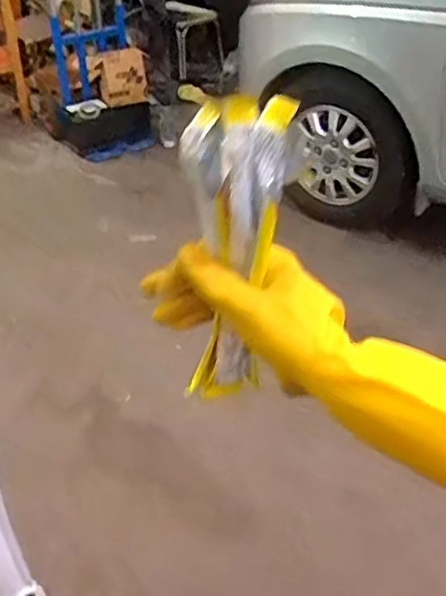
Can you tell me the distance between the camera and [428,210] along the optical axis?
7.818ft

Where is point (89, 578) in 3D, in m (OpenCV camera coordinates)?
(-0.307, 0.644, 1.435)

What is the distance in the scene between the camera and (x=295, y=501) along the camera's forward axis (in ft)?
4.656

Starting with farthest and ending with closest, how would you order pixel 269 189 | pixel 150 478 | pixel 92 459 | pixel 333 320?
pixel 92 459
pixel 150 478
pixel 333 320
pixel 269 189

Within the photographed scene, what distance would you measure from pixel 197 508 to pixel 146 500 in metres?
0.139

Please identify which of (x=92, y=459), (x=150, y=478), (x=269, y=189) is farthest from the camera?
(x=92, y=459)

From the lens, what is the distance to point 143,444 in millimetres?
1652

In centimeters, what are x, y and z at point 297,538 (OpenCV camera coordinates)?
(16.7, 53.8, 141.0)

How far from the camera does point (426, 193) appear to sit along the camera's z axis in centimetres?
237.7

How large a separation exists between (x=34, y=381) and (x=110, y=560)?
0.616 meters

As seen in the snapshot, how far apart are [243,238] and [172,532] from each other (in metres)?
1.199

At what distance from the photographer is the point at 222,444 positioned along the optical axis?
1441 mm

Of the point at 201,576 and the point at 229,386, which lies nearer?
the point at 229,386

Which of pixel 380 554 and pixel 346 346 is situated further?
pixel 380 554

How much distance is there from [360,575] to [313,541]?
12.2 centimetres

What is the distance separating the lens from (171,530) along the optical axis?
1420mm

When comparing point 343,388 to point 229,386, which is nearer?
point 343,388

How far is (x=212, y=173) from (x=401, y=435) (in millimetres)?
189

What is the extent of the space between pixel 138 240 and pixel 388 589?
149.0 centimetres

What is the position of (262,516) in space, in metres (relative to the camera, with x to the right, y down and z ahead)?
(0.090, 0.495, 1.428)

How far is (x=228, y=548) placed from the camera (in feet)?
4.642

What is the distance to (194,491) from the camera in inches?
56.68

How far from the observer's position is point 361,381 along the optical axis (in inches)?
14.36
